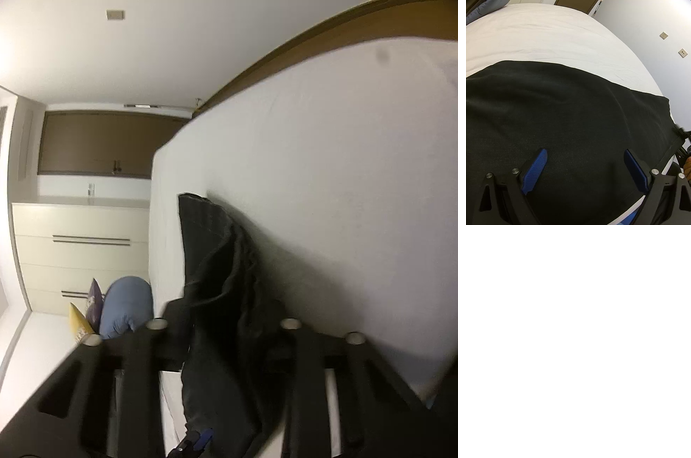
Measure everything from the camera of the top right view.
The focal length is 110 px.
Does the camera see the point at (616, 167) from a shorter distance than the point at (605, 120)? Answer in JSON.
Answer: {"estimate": true}
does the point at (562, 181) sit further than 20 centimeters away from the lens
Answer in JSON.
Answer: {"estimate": false}
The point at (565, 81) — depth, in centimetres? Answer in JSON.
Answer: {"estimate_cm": 17.4}
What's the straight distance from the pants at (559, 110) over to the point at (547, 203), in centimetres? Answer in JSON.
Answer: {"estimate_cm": 12.5}
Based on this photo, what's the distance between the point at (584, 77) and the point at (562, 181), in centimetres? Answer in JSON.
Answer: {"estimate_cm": 17.0}
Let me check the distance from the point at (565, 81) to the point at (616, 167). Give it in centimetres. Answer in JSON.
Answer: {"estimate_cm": 16.0}
